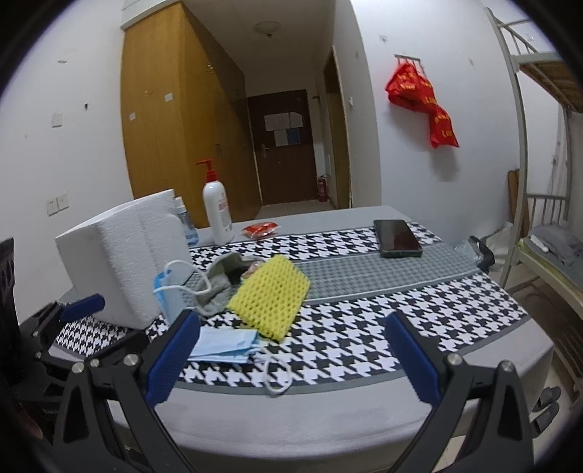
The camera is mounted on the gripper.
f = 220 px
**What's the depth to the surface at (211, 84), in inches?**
Approximately 67.1 inches

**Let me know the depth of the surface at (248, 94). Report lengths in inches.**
Approximately 128.1 inches

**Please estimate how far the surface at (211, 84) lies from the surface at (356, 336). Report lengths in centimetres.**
Approximately 245.8 centimetres

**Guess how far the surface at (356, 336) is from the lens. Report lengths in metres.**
Approximately 0.217 metres

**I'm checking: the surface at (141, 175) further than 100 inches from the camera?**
No

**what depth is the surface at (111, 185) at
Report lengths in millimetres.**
Approximately 1196 millimetres

